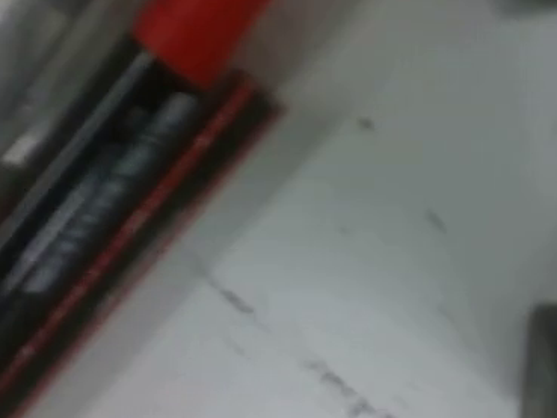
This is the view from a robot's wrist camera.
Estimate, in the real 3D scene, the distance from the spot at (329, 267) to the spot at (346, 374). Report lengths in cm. 1.8 cm.
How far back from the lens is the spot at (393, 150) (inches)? 5.0 in.
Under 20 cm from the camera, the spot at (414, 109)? Yep.
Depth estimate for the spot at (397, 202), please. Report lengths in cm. 13.0 cm.
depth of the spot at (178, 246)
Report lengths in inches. 5.1 in.
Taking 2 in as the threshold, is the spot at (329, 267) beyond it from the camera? Yep.
